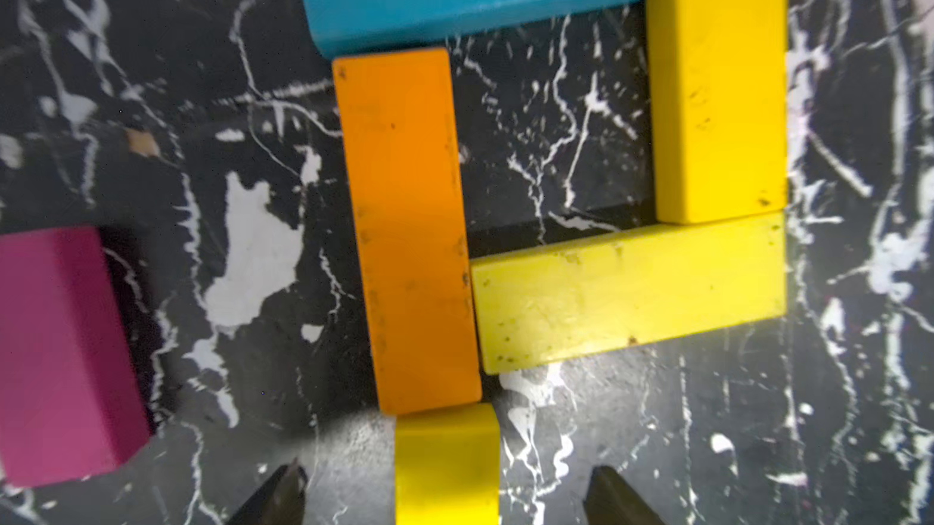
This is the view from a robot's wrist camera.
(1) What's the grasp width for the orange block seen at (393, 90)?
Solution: 0.028m
